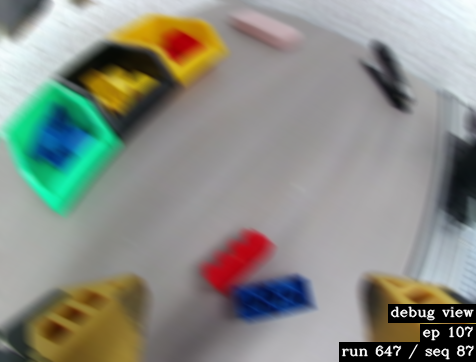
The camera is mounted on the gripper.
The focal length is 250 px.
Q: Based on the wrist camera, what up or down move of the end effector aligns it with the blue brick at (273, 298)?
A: Down 10.6 cm.
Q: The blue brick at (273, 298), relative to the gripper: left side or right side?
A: Right.
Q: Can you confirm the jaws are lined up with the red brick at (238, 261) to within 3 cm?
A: Nope.
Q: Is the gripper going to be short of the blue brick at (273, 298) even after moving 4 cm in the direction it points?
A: Yep.
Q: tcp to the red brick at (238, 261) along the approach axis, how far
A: 8.8 cm.
